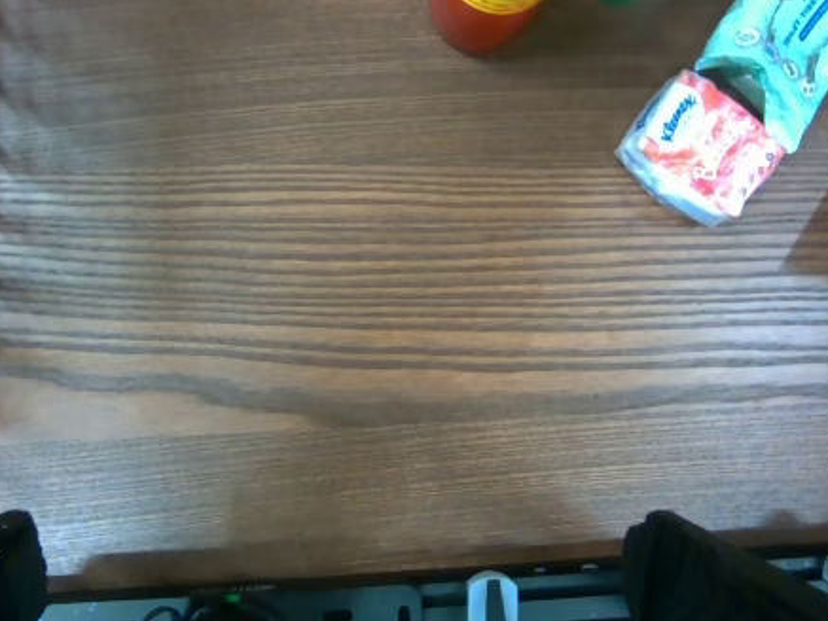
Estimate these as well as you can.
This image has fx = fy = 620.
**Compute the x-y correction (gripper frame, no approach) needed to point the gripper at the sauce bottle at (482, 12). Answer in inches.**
It's 2.7 inches to the right and 3.1 inches up in the gripper's frame.

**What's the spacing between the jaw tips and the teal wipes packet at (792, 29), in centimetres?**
approx 39.6 centimetres

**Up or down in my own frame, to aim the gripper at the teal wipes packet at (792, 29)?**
It's up.

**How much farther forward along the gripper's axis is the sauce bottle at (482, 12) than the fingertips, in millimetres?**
Approximately 271 millimetres.

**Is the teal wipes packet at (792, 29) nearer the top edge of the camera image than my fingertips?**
Yes.

